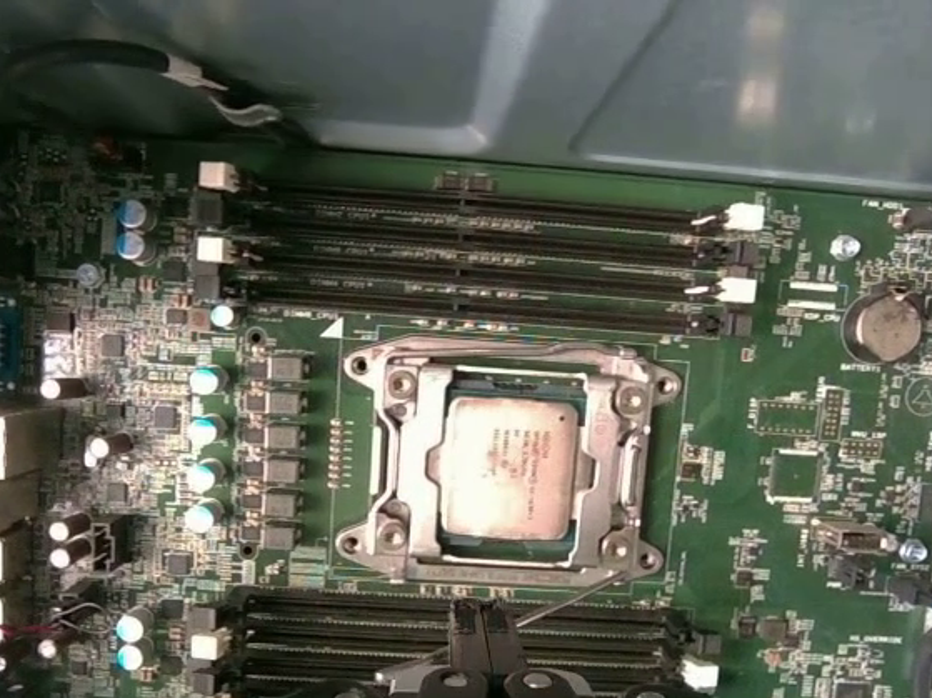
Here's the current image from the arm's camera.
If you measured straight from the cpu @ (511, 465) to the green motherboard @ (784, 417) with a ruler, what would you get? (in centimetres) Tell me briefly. Straight line: 9.1 centimeters.
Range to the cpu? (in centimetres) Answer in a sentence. The camera is 20.3 centimeters from the cpu.
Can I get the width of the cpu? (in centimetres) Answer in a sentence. My estimate is 4.3 centimeters.
